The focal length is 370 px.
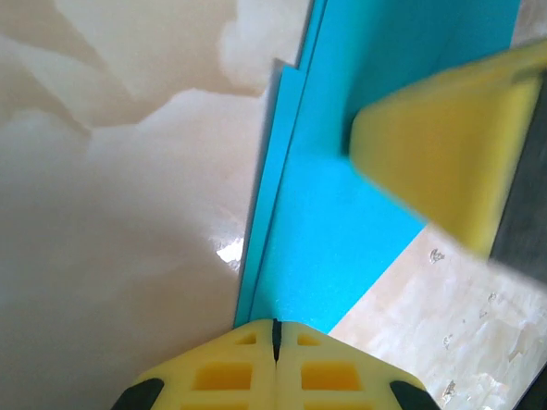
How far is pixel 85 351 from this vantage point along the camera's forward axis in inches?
2.61

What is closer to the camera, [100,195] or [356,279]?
[100,195]

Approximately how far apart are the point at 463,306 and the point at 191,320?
0.483 ft

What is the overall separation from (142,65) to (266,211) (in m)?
0.04

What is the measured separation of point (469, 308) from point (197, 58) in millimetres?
178

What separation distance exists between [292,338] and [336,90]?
59 mm

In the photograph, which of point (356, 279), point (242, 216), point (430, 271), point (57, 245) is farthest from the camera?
point (430, 271)

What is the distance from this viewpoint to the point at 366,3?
88 millimetres

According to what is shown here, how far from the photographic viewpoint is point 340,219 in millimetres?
101

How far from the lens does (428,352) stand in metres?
0.16

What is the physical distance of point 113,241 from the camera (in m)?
0.07

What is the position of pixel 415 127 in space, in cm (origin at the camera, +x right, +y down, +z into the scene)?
(3.0, -1.6, 7.6)

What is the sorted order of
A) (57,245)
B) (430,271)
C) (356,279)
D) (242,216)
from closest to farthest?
1. (57,245)
2. (242,216)
3. (356,279)
4. (430,271)

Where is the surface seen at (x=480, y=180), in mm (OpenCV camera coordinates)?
(39, -5, 68)

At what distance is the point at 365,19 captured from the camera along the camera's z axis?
0.291 ft

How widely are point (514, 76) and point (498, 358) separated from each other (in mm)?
233

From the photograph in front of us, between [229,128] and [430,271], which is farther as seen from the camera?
[430,271]

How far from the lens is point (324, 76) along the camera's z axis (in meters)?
0.09

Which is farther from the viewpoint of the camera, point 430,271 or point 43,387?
point 430,271

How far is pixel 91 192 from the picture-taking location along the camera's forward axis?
0.200 ft

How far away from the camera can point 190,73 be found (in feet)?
0.22

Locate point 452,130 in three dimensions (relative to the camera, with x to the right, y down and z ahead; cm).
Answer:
(3.4, -1.4, 7.0)

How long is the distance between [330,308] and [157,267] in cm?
5.7
